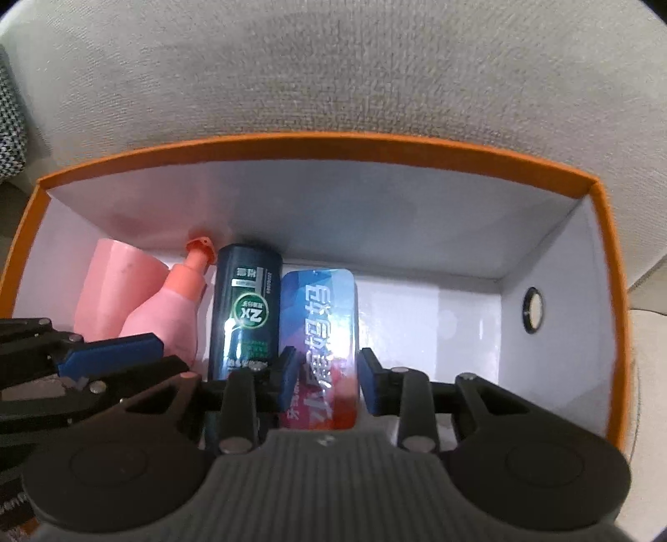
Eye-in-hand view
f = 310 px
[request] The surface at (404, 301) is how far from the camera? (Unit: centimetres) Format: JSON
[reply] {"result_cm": 17.9}
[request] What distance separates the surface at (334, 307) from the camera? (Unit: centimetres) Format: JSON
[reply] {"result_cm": 16.5}
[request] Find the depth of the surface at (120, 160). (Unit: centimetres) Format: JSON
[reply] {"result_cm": 11.6}
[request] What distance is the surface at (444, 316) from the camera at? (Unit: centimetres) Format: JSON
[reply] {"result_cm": 17.4}
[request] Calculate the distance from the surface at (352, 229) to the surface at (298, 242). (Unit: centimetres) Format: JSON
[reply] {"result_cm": 3.5}
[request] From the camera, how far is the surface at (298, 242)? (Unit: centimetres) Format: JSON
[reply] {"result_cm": 17.1}
